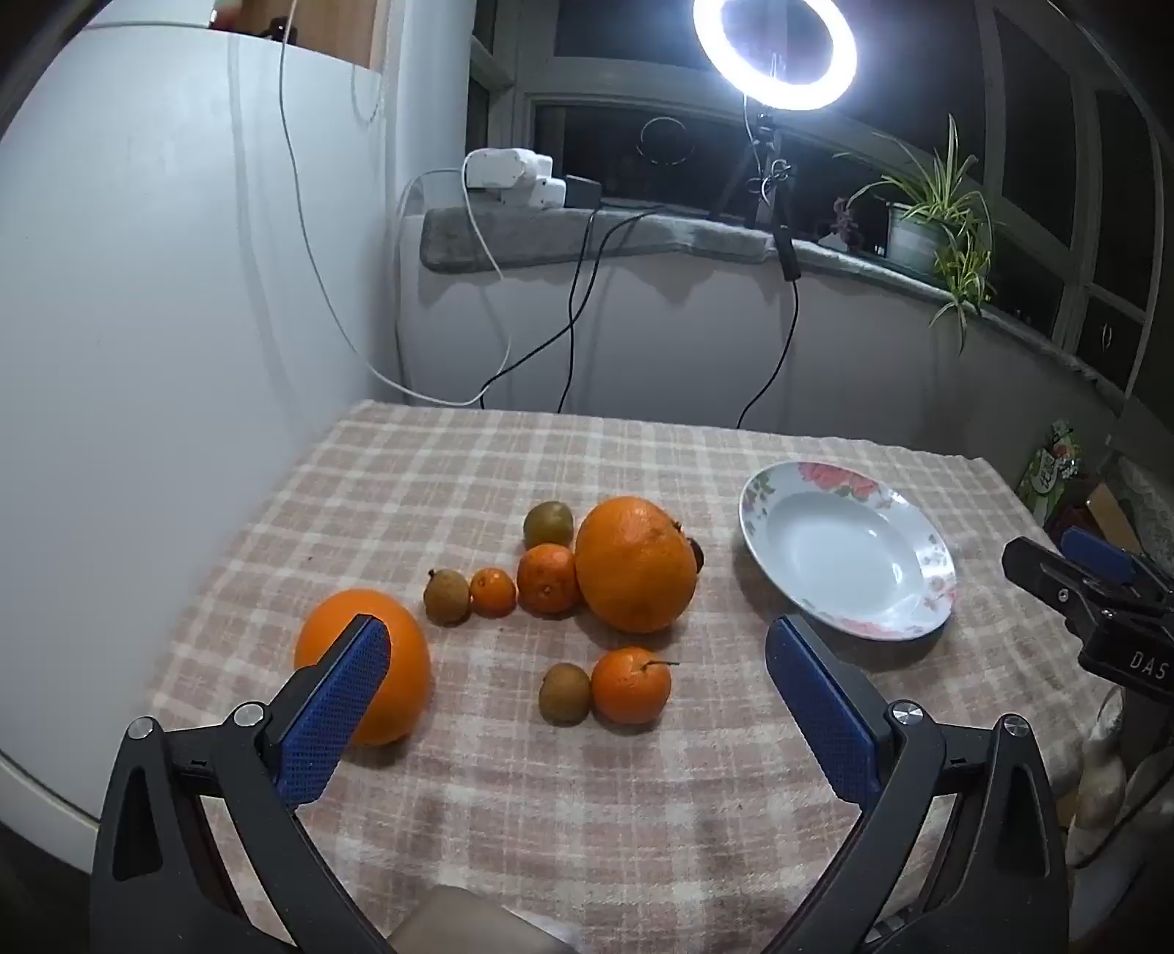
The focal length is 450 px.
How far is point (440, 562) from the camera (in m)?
0.275
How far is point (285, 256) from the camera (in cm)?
29.1
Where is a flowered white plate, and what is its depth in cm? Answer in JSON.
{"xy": [833, 538], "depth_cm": 30.4}
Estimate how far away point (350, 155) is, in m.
0.334
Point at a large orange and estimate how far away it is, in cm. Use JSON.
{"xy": [633, 558], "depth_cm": 21.0}
